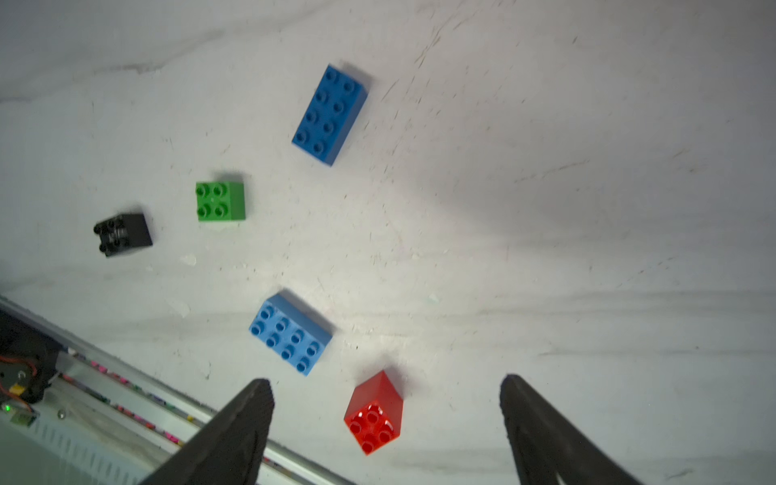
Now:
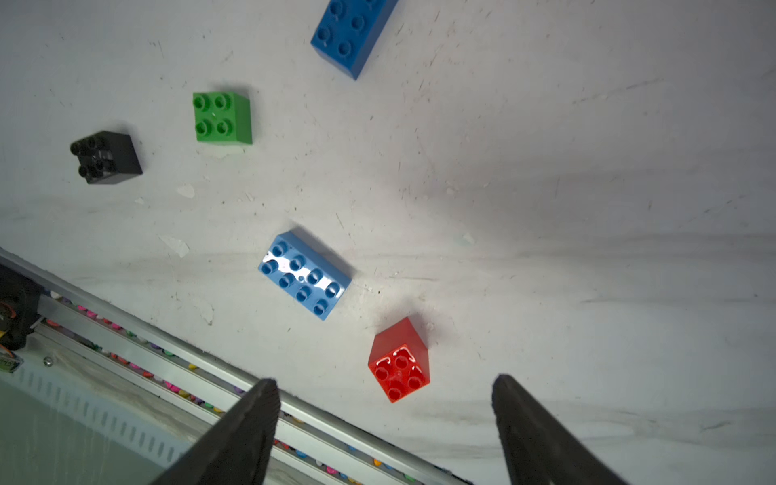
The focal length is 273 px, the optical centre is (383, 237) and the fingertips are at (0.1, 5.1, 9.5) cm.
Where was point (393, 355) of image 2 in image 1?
[366, 410]
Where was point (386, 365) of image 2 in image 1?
[359, 419]
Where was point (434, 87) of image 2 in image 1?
[396, 171]
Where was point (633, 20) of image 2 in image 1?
[558, 114]
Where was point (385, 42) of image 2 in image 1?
[355, 136]
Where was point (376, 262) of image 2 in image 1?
[353, 320]
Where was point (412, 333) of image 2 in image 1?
[387, 385]
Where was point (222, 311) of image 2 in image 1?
[218, 366]
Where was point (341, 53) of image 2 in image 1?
[316, 151]
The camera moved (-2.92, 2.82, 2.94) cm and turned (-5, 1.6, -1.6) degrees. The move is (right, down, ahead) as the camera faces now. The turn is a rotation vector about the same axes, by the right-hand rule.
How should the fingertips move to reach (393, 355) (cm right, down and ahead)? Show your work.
In image 1: (366, 410)
Lens distortion: small
Without the rotation = (366, 410) rotated by (5, -1.6, 1.6) degrees = (355, 378)
Shift in x = 355 - 393 = -38 px
Pixels from centre = 355 - 383 = -28 px
Depth = (focal length · move right - pixels from centre · move ahead) / shift = (273 · (-2.92) - (-28) · 2.94) / (-38) = (-797.16 - (-82.32)) / (-38) = -714.84 / (-38) = 18.8 cm
Right of the camera ≈ 0.7 cm
Down from the camera ≈ 7.6 cm
From the fingertips = (right, down, depth) - fingertips = (0.7, 7.6, 18.8) - (0.1, 5.1, 9.5) = (0.6, 2.5, 9.3) cm
Would closing now pinch that exact spot? no
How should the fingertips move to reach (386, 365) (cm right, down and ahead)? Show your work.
In image 1: (359, 419)
Lens distortion: small
Without the rotation = (359, 419) rotated by (5, -1.6, 1.6) degrees = (348, 386)
Shift in x = 348 - 386 = -38 px
Pixels from centre = 348 - 383 = -35 px
Depth = (focal length · move right - pixels from centre · move ahead) / shift = (273 · (-2.92) - (-35) · 2.94) / (-38) = (-797.16 - (-102.9)) / (-38) = -694.26 / (-38) = 18.3 cm
Right of the camera ≈ 0.2 cm
Down from the camera ≈ 8.0 cm
From the fingertips = (right, down, depth) - fingertips = (0.2, 8.0, 18.3) - (0.1, 5.1, 9.5) = (0.1, 2.9, 8.8) cm
Would closing now pinch that exact spot? no
